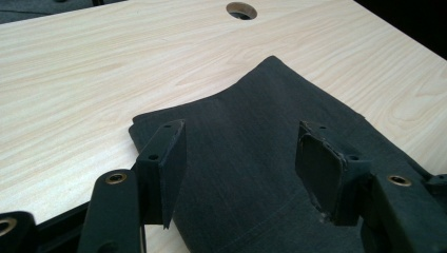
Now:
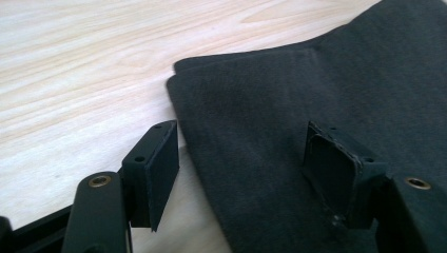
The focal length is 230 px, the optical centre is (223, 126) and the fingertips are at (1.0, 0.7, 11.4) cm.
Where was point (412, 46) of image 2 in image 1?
[267, 95]
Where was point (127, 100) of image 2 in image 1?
[106, 142]
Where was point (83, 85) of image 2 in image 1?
[80, 136]
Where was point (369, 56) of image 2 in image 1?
[246, 102]
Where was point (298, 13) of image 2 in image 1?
[214, 74]
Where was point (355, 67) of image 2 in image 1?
[239, 110]
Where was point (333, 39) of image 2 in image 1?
[230, 92]
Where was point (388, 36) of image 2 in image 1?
[255, 90]
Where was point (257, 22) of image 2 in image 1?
[186, 84]
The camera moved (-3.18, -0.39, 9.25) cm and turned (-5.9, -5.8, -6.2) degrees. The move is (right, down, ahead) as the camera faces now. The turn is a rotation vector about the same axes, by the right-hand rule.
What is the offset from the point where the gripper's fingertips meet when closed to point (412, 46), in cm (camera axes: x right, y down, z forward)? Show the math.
Match in image 1: (267, 95)
Lens distortion: small
Corrected for the turn = (267, 95) rotated by (5.9, 5.8, 6.2) degrees = (297, 76)
Parallax in x = 297 - 412 = -115 px
Pixels from centre = 297 - 223 = 74 px
Depth = (focal length × move right - pixels from centre × move ahead) / parallax = (230 × (-3.18) - 74 × 9.25) / (-115) = (-731.4 - 684.5) / (-115) = -1415.9 / (-115) = 12.3 cm
Right of the camera = (x - centre x) × depth / focal length = (412 - 223) × 12.3 / 230 = 10.1 cm
Down from the camera = (y - centre y) × depth / focal length = (46 - 126) × 12.3 / 230 = -4.3 cm
Offset = (right, down, depth) - fingertips = (10.1, -4.3, 12.3) - (1.0, 0.7, 11.4) = (9.1, -5.0, 0.9) cm
Between the fingers? no
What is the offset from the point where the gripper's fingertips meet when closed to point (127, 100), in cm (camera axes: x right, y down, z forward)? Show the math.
Match in image 1: (106, 142)
Lens distortion: small
Corrected for the turn = (106, 142) rotated by (5.9, 5.8, 6.2) degrees = (134, 107)
Parallax in x = 134 - 127 = 7 px, too small to triangulate
Depth by eye ≈ 11.9 cm
Right of the camera = (x - centre x) × depth / focal length = (127 - 223) × 11.9 / 230 = -5.0 cm
Down from the camera = (y - centre y) × depth / focal length = (100 - 126) × 11.9 / 230 = -1.3 cm
Offset = (right, down, depth) - fingertips = (-5.0, -1.3, 11.9) - (1.0, 0.7, 11.4) = (-6.0, -2.0, 0.5) cm
Between the fingers? no
